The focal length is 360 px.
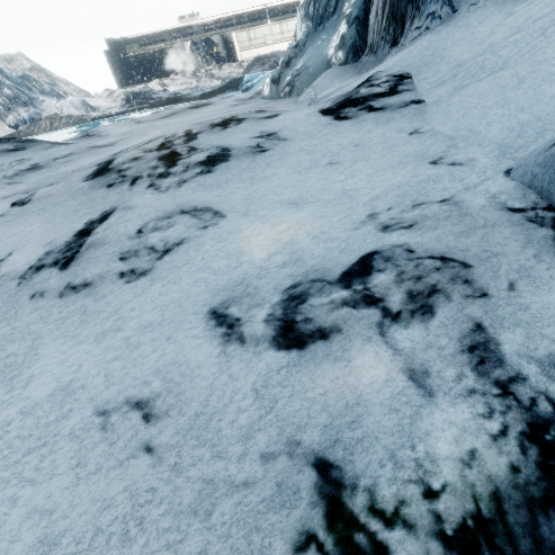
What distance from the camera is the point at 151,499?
1392 millimetres

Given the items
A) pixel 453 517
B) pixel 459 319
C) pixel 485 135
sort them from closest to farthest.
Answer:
pixel 453 517 → pixel 459 319 → pixel 485 135

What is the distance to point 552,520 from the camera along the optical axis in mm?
990

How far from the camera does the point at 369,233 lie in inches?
100

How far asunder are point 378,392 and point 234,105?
14556 millimetres

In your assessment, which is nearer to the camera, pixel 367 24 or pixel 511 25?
pixel 511 25

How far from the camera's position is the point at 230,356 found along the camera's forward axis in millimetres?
1891

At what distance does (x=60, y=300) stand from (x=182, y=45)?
46.3m

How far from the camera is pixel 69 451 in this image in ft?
5.57

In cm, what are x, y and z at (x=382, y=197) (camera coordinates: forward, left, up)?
(313, -93, 69)

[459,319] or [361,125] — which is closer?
[459,319]

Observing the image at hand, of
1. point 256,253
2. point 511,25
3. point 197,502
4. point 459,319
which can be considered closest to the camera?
point 197,502

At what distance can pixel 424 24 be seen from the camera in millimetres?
7948

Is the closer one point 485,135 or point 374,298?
point 374,298

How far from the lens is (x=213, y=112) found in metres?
13.9

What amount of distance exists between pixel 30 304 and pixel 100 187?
3.11 metres

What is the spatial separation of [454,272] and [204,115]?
44.5ft

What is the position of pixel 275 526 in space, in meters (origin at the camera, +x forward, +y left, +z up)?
(1.18, 0.00, -0.84)

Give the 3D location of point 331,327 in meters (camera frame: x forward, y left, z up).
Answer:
(1.82, -0.28, -0.26)

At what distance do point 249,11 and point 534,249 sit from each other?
1960 inches

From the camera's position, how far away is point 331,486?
1.21m

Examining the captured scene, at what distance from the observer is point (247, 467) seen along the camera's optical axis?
1.38 m

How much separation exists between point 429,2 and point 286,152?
5.87 m
